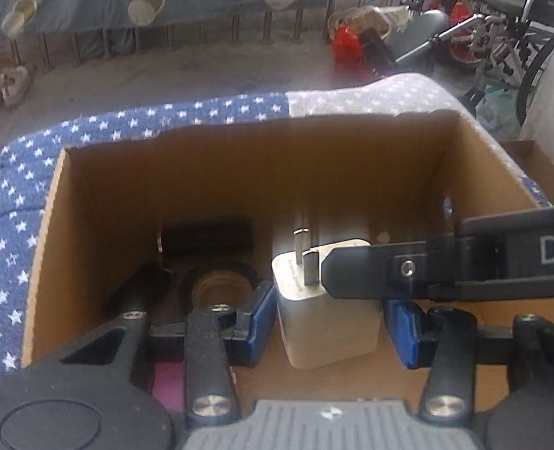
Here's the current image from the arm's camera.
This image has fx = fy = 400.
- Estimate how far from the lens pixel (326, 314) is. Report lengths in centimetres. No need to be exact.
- 14 centimetres
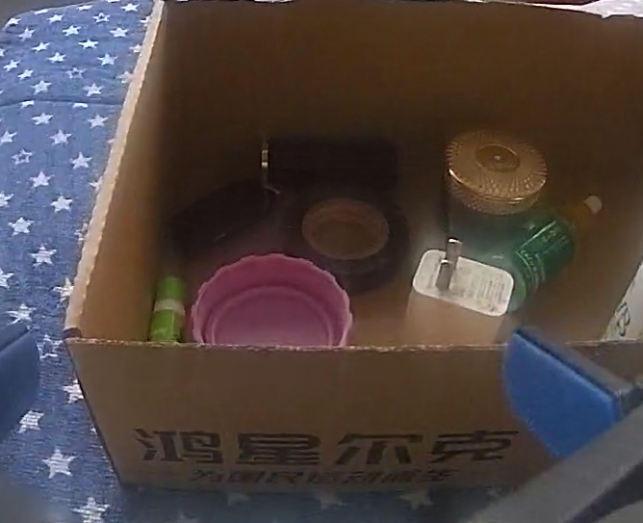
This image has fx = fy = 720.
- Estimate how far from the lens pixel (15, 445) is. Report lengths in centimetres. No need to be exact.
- 29 centimetres
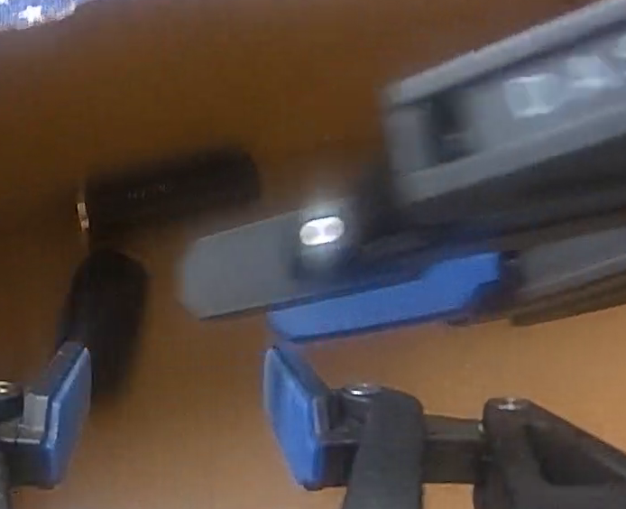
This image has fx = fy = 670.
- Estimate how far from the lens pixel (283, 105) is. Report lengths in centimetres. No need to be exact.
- 29 centimetres
